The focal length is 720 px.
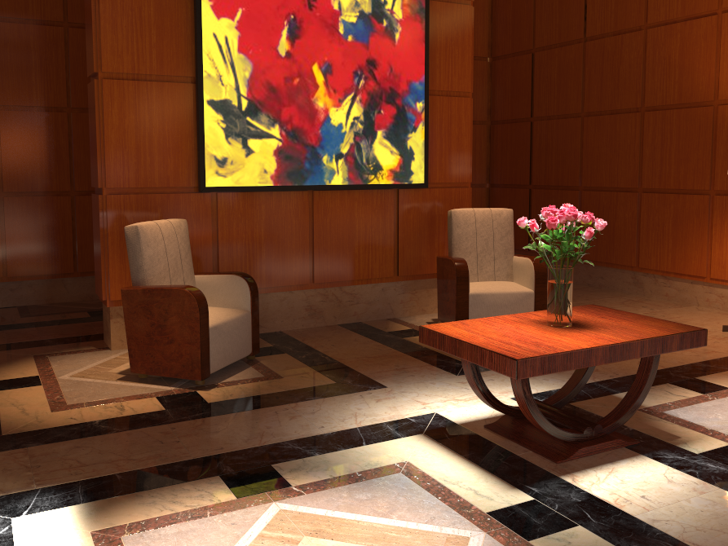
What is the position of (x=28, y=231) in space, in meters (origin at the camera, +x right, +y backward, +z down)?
(-3.18, -6.79, -0.39)

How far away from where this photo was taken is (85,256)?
7.07 m

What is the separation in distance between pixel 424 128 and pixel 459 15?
106cm

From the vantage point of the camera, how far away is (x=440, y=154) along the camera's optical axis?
20.7 feet

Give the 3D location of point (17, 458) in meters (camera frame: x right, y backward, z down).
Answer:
(-1.57, -3.29, 0.84)

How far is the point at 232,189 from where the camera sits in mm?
5371

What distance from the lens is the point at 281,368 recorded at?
474 centimetres

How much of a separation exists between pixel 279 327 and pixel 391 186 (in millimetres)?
1492

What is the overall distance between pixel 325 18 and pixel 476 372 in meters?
3.32

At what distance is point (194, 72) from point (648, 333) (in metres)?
3.58

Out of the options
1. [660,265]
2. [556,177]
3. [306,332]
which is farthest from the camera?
[556,177]

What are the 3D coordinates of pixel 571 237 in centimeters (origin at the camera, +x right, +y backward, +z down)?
(99, -344, -17)

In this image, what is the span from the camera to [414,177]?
20.1 ft

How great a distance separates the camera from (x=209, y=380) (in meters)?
4.47

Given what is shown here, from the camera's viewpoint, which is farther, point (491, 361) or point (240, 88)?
point (240, 88)

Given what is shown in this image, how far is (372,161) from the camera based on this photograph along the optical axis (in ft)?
19.4

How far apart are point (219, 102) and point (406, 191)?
179 centimetres

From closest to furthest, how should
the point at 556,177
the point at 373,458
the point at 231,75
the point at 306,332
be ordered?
the point at 373,458, the point at 231,75, the point at 306,332, the point at 556,177

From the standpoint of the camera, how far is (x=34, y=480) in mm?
3063

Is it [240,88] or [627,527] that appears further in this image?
[240,88]

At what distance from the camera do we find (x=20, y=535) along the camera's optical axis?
2.61m

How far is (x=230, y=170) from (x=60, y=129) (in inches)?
97.3

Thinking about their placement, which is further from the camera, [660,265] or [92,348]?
[660,265]
